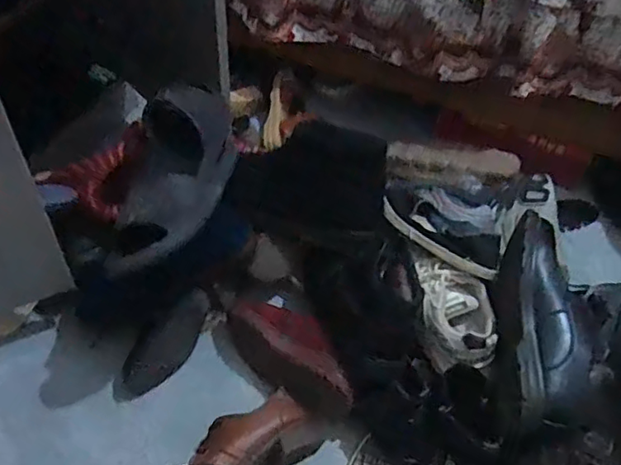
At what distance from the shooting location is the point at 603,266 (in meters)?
1.091

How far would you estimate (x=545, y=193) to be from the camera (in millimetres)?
947

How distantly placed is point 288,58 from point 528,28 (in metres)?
0.476

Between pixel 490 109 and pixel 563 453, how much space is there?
2.053 feet

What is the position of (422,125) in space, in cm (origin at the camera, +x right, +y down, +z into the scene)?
(23.2, -22.2, 122.7)

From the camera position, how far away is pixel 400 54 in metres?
1.084

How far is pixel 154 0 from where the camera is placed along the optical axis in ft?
3.971

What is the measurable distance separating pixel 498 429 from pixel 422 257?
0.260m

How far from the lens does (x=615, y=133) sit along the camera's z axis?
1.022 meters

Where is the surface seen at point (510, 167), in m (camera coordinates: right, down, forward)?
(0.364, -0.118, 1.077)

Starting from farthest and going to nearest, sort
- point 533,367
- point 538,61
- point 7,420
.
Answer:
point 538,61 → point 7,420 → point 533,367

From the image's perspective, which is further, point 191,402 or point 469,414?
point 191,402

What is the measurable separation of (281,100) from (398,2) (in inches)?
13.09

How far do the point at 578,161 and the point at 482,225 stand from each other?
0.921 feet

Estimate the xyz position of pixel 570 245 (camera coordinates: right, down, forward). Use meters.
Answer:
(0.492, 0.024, 1.121)

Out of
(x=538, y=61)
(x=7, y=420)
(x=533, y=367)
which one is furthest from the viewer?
(x=538, y=61)

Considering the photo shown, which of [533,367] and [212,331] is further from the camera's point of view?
[212,331]

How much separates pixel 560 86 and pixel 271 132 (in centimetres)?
54.5

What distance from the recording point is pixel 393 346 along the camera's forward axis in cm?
75.9

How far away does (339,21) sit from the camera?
109.4cm

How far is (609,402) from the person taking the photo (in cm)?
73.9

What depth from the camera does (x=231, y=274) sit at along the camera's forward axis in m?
0.914

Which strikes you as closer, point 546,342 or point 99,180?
point 546,342
